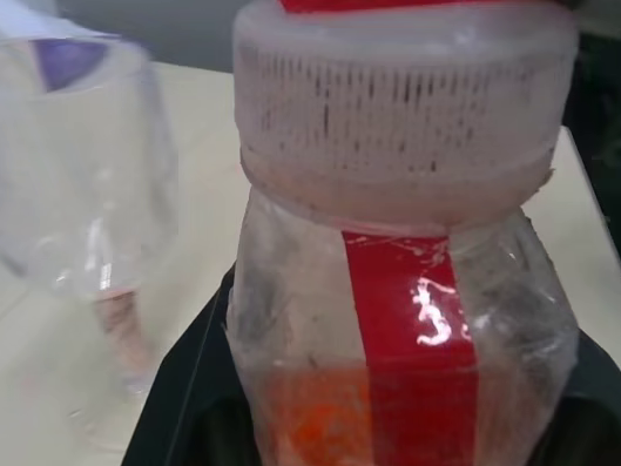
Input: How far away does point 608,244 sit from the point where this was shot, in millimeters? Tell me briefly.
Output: Along the camera's viewing axis, point 608,244 is 389 mm out.
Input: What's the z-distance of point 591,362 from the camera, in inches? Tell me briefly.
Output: Along the camera's viewing axis, point 591,362 is 2.4 in out.
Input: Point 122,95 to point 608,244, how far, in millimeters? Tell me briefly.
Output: The direct distance between point 122,95 and point 608,244 works out to 398 mm.
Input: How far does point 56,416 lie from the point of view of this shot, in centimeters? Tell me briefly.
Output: The camera is separated from point 56,416 by 25.0 cm.
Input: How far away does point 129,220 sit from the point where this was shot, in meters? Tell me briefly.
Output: The z-distance from the camera to point 129,220 is 0.181 m.
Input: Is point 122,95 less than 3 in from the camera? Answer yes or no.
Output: no
